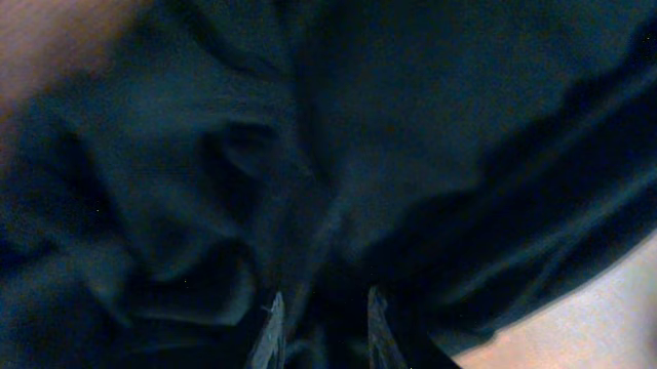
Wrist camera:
**Between point (360, 211) and point (205, 137), which is nearer the lens?**
Point (205, 137).

**Is point (65, 256) at a shallower depth than point (446, 202)?**
Yes.

**I'd like to know the distance between point (360, 211) and point (446, 202). [centimeters]**
Around 4.4 centimetres.

**Looking at this photo, what's the depth of point (438, 236)? [centimeters]**
Around 16.9 centimetres.

**What is the distance between the camera and point (591, 49)? [centimeters]**
Around 15.3 centimetres.

**What's the depth to point (208, 333)? [centimeters]**
Around 15.6 centimetres.

